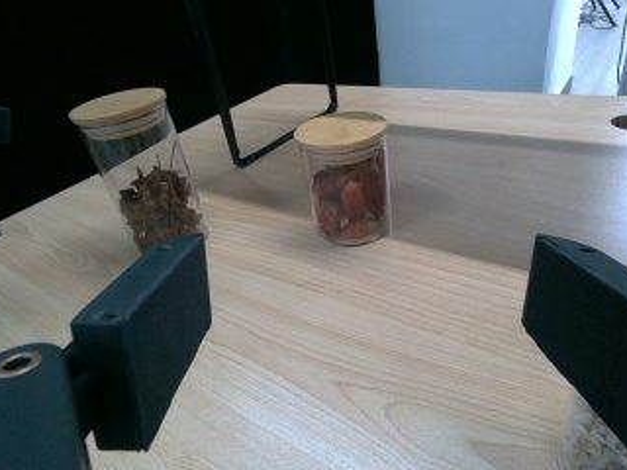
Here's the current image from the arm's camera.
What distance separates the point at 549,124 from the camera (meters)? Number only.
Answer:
0.446
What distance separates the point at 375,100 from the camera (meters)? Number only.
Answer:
0.628
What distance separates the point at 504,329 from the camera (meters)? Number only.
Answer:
0.223
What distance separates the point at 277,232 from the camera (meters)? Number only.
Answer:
0.354
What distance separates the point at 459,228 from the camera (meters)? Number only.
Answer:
0.309
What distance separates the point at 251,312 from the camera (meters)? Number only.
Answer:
0.276
